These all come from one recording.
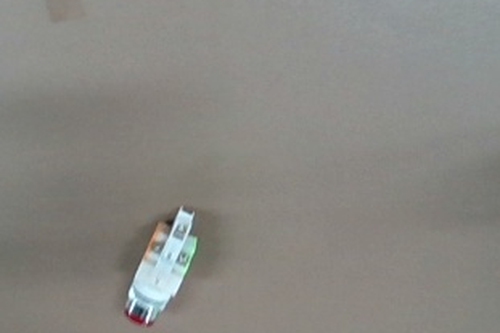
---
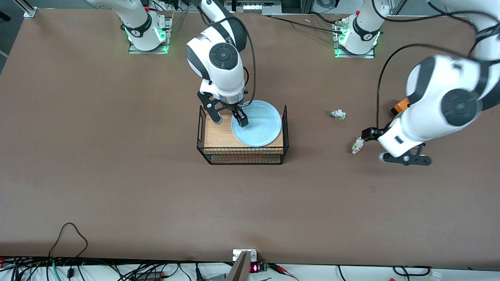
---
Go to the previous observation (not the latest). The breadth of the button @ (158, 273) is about 3.1 cm.
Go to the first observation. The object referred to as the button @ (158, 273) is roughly 8.5 cm long.
